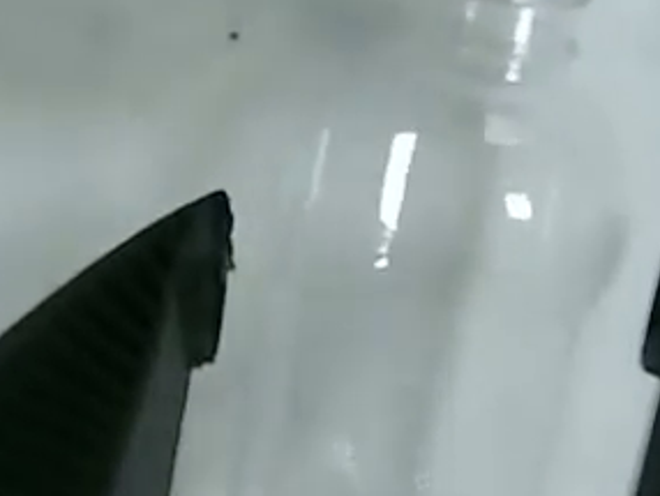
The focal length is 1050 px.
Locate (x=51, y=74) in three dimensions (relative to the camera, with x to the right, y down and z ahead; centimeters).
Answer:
(-3.8, -2.3, 13.8)

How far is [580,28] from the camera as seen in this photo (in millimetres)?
146

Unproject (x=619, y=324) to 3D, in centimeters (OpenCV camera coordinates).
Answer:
(4.5, 1.2, 16.9)

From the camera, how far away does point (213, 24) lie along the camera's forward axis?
0.454 ft

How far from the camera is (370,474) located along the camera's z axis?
0.18 meters

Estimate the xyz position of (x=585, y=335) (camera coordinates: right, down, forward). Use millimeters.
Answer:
(40, 13, 169)

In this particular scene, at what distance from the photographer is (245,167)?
0.486 ft

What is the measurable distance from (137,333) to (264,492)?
7.2 cm

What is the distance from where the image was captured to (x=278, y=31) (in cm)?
14.0

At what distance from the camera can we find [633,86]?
15.1 centimetres

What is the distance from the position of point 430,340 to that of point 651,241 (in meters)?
0.04

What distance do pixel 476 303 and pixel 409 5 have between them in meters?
0.05

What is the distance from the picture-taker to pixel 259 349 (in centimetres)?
16.3

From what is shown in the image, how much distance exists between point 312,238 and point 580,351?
1.87 inches

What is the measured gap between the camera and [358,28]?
141mm

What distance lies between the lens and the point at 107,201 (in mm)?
148

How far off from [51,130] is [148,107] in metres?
0.01
